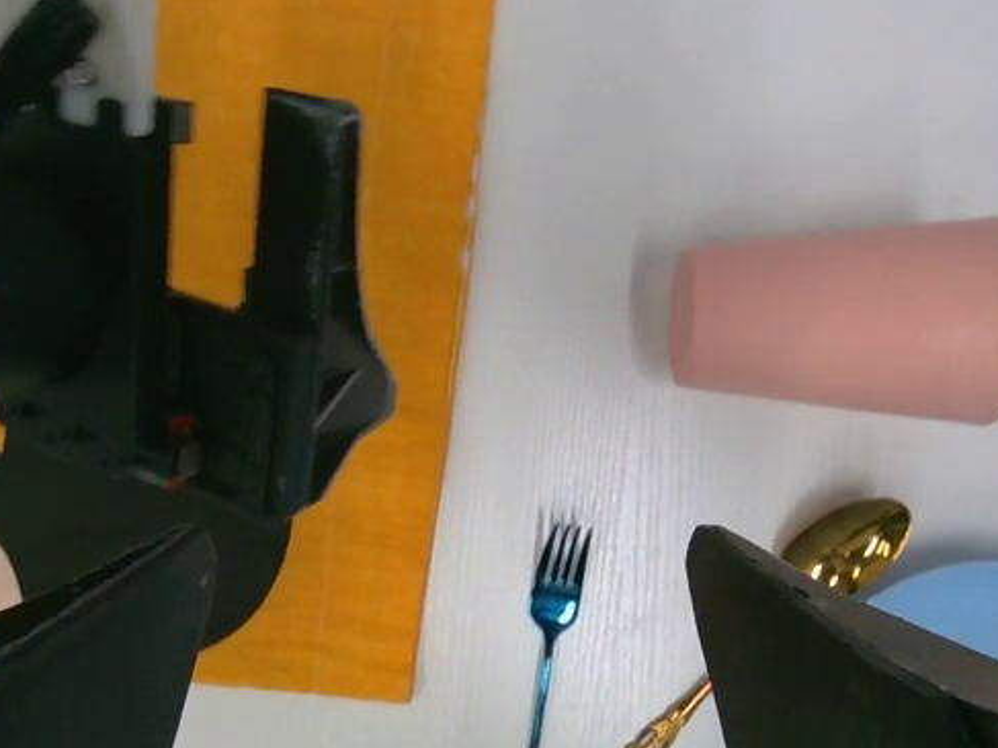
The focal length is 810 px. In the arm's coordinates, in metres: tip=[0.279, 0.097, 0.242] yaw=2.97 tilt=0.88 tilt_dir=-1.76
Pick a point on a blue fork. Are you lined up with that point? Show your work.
Blue fork: at (560, 572)
Spot straight below the gripper: (441, 471)
Error right in the picture ~ 0.056 m
Error up in the picture ~ -0.048 m
Picture right, in the arm's axes = (cos(yaw), sin(yaw)) = (cos(2.97), sin(2.97)) = (-0.985, 0.171)
Picture up, in the arm's axes = (-sin(yaw), cos(yaw)) = (-0.171, -0.985)
Move = error right * picture right + error up * picture up = 0.056 * (-0.985, 0.171) + (-0.048) * (-0.171, -0.985) = (-0.047, 0.057) m
New position = tip + move = (0.279, 0.097) + (-0.047, 0.057) = (0.232, 0.154) m
Length of the move = sqrt((-0.047)**2 + 0.057**2) = 0.074 m
Lined up (within 0.02 m)? 0.074 >= 0.02, so no
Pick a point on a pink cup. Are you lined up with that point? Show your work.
Pink cup: at (902, 318)
Spot straight below the gripper: (441, 471)
Error right in the picture ~ 0.179 m
Error up in the picture ~ 0.063 m
Picture right, in the arm's axes = (cos(yaw), sin(yaw)) = (cos(2.97), sin(2.97)) = (-0.985, 0.171)
Picture up, in the arm's axes = (-sin(yaw), cos(yaw)) = (-0.171, -0.985)
Move = error right * picture right + error up * picture up = 0.179 * (-0.985, 0.171) + 0.063 * (-0.171, -0.985) = (-0.187, -0.031) m
New position = tip + move = (0.279, 0.097) + (-0.187, -0.031) = (0.092, 0.066) m
Length of the move = sqrt((-0.187)**2 + (-0.031)**2) = 0.190 m
Lined up (within 0.02 m)? 0.190 >= 0.02, so no
